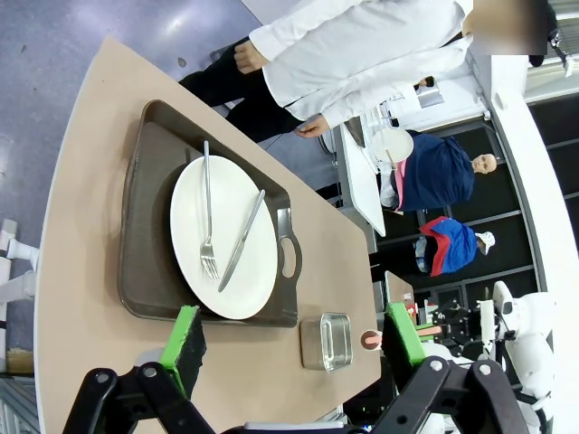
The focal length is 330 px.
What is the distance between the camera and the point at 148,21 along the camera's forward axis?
1.566m

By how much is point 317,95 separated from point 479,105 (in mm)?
4559

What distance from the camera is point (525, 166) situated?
145.40 inches

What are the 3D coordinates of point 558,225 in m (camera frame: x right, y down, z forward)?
(3.582, 0.048, 3.322)

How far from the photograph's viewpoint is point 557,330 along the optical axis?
9.974 feet

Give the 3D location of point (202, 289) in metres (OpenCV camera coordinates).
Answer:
(-0.115, 0.090, 0.421)

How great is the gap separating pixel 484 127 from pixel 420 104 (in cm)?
111.1

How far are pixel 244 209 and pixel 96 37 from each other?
1396 millimetres

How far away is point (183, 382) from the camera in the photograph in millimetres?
106

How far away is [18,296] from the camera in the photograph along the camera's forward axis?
1.949 ft

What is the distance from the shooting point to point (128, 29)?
141.7 centimetres

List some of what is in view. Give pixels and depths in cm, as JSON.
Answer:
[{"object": "dark brown tray", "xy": [145, 226], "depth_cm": 38.0}, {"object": "white plate", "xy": [226, 237], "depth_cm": 50.1}]

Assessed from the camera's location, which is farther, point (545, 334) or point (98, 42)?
point (98, 42)

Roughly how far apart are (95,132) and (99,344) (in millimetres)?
241

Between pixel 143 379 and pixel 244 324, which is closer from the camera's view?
pixel 143 379

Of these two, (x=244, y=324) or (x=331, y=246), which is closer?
(x=244, y=324)

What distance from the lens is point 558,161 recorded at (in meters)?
3.461

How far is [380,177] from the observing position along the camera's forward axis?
238.7cm
